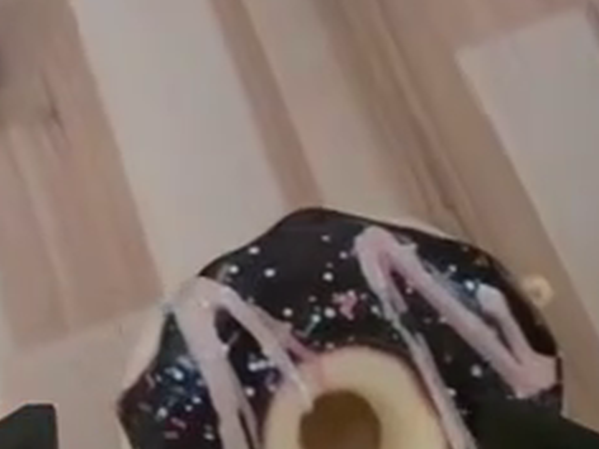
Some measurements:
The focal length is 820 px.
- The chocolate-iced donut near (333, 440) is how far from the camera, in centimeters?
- about 14.1 centimeters
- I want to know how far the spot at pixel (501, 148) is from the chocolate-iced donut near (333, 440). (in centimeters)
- about 9.3 centimeters
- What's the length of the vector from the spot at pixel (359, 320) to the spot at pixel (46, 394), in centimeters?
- about 8.3 centimeters
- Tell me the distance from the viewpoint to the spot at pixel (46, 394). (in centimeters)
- about 18.2 centimeters
